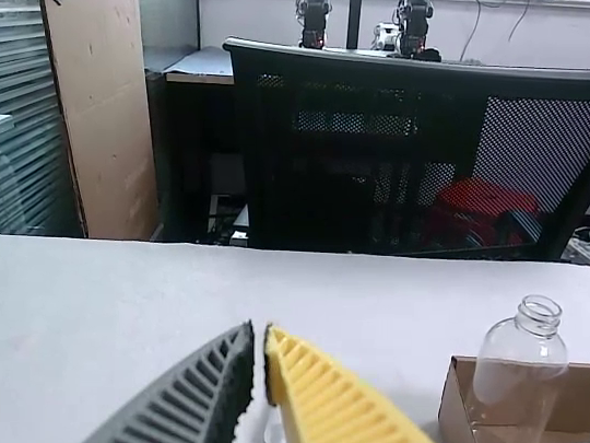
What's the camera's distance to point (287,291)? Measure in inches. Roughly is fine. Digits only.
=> 19
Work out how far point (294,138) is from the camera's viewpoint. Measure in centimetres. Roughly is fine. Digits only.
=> 78
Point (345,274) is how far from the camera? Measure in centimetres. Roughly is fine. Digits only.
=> 51
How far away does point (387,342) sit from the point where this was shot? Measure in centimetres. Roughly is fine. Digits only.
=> 42
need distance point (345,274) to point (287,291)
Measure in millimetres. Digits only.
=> 68
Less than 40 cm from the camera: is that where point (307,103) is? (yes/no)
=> no
